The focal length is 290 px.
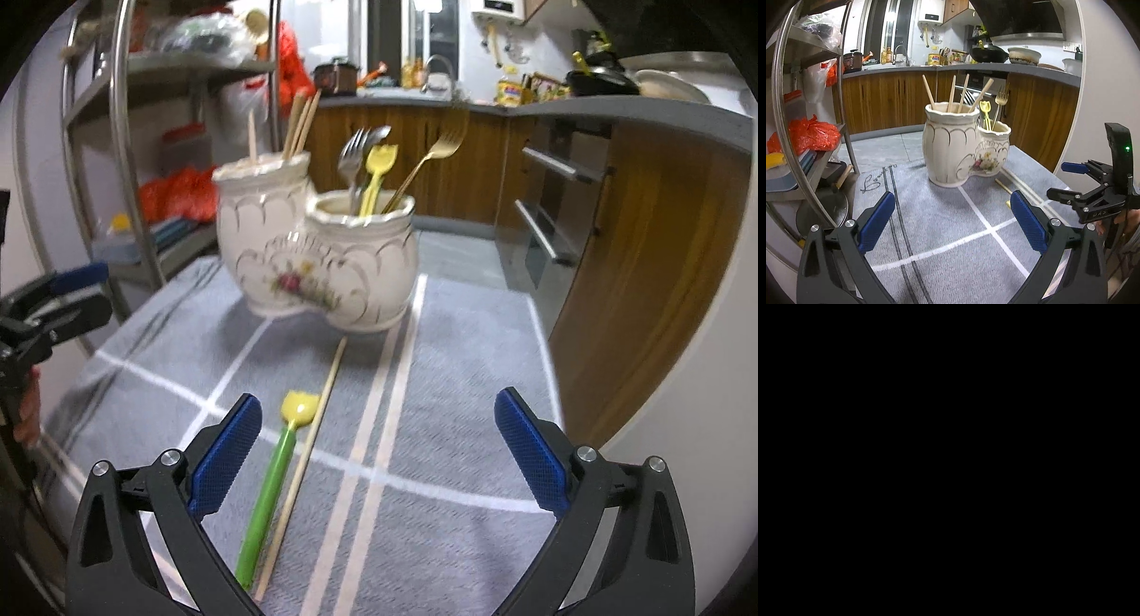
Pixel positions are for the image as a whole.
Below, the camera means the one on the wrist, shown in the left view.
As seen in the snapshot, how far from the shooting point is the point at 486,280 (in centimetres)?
125.3

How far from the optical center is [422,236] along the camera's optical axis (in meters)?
1.61

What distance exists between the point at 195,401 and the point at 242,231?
131mm

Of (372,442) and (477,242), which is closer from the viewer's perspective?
(372,442)

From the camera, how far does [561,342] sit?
0.58 meters

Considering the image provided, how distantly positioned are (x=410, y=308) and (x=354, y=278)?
0.271ft

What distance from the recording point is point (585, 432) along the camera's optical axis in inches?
15.66

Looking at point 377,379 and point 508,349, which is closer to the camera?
point 377,379

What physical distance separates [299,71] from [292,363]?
1.52 m

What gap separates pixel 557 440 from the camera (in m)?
0.07

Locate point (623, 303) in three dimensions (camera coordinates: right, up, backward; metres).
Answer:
(0.394, 0.016, -0.349)

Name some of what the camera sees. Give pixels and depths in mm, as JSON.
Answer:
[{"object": "loose chopstick", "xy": [303, 464], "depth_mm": 147}, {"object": "yellow utensil", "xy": [377, 176], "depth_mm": 217}, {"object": "green-handled yellow-tipped utensil", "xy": [270, 493], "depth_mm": 127}]

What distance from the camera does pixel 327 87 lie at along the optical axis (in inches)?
50.84

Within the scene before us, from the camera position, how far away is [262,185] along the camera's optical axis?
180 millimetres

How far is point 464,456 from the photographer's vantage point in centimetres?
15.2

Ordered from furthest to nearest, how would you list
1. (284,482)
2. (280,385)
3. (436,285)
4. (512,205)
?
(512,205) → (436,285) → (280,385) → (284,482)

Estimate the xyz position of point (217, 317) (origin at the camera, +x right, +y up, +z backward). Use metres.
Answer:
(-0.156, -0.004, -0.250)

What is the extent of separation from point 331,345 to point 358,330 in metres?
0.03
